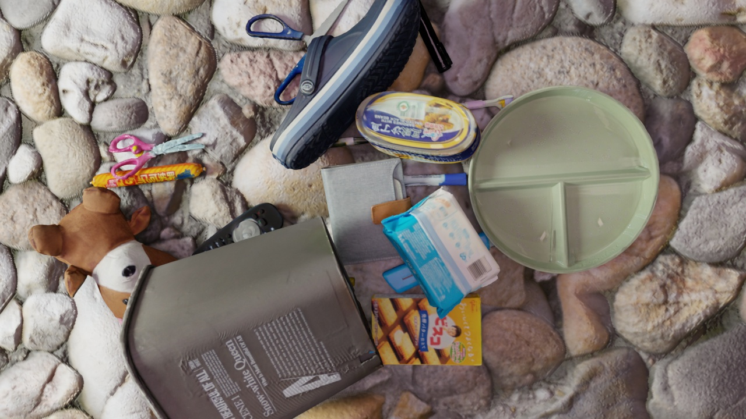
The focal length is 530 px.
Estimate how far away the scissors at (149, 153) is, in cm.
71.4
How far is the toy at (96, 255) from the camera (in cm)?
68.6
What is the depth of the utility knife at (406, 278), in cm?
68.7
